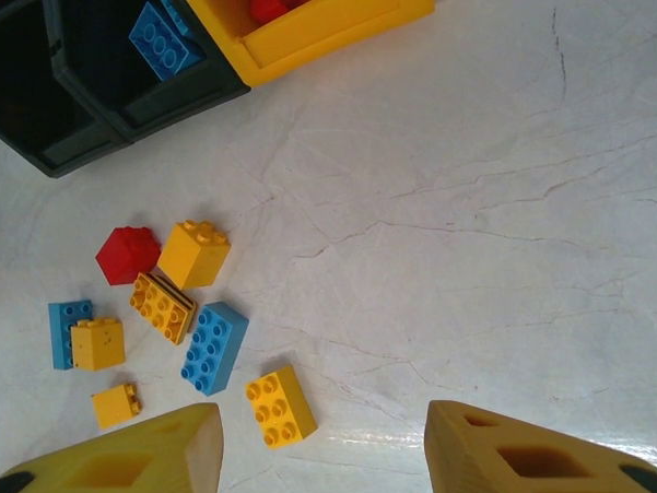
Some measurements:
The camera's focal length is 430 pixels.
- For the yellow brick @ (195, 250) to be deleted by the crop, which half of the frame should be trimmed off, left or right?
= left
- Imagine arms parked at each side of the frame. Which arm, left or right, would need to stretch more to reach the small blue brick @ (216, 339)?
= right
